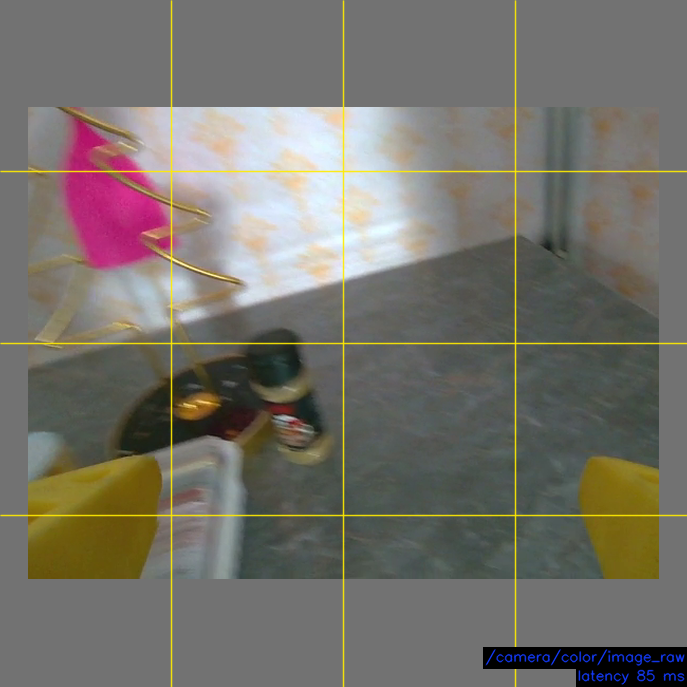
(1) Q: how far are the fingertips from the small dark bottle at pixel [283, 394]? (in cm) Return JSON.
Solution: {"result_cm": 20.2}
